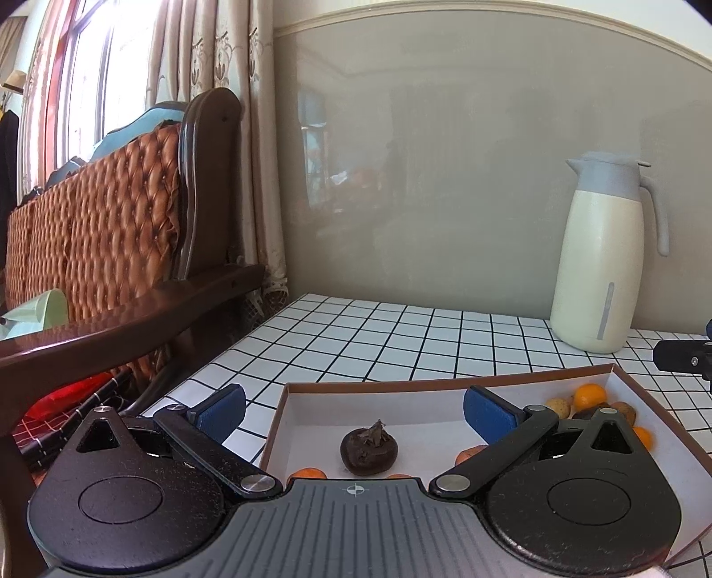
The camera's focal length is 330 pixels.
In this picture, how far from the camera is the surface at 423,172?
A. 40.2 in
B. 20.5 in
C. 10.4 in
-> B
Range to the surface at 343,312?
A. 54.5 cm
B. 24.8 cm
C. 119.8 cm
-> A
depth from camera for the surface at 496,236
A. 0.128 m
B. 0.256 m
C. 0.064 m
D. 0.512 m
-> D
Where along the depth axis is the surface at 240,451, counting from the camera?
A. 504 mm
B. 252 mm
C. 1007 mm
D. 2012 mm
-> B
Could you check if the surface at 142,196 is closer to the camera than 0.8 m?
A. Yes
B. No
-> A
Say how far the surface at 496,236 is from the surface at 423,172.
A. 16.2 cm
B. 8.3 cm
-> A
